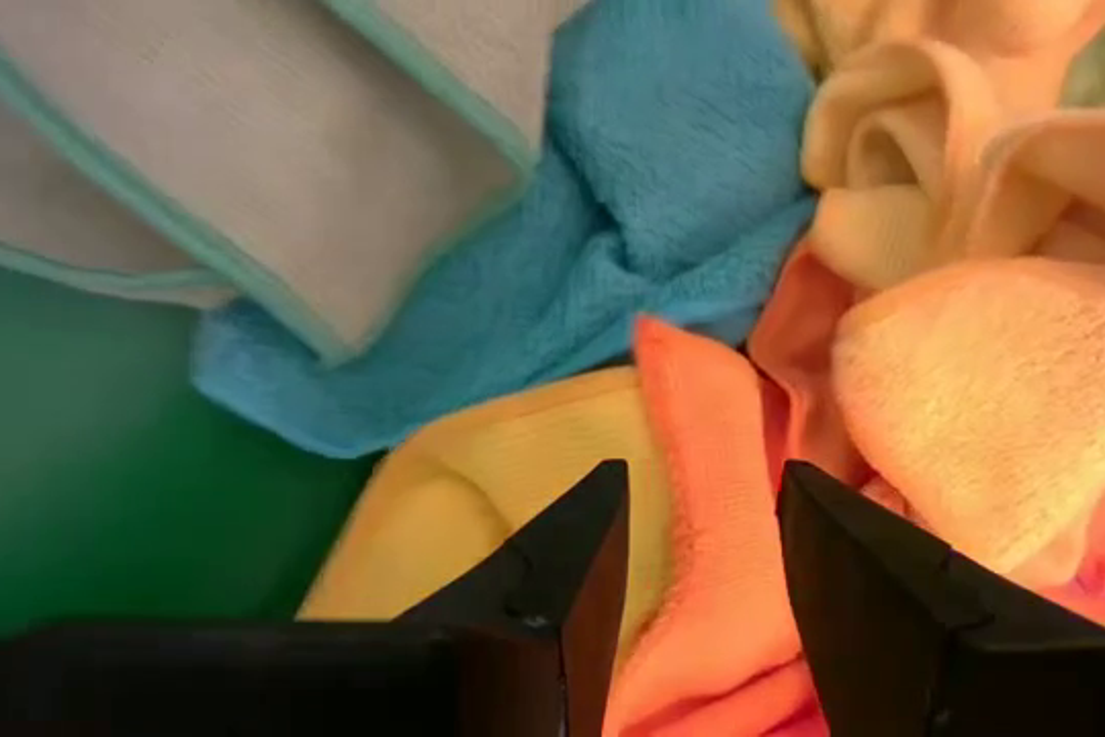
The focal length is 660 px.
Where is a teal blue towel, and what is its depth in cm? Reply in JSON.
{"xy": [576, 226], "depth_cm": 17.7}
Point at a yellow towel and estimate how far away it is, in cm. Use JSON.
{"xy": [455, 510], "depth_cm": 16.1}
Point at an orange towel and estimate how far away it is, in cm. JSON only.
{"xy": [711, 535], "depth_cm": 16.2}
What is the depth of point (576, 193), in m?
0.176
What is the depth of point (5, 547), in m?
0.143
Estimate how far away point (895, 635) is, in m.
0.065
